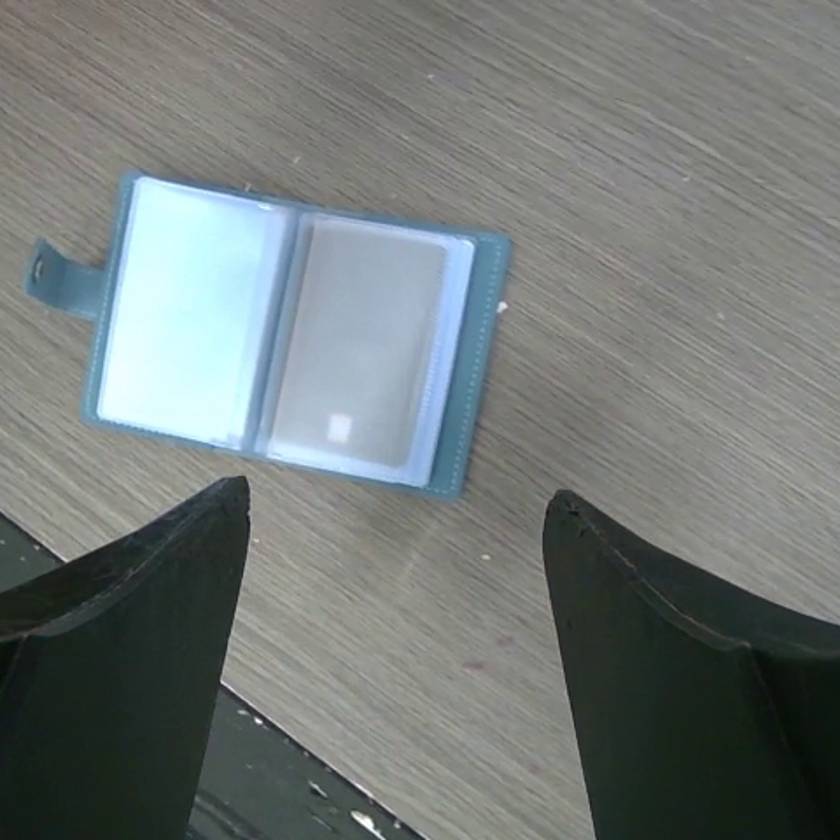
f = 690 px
If this photo were printed and then turned round through a full circle, which side would the light-blue card holder @ (289,350) be on, right or left?
Answer: Left
After spinning the image a full circle, would the light-blue card holder @ (289,350) lie right or left of centre?
Answer: Left
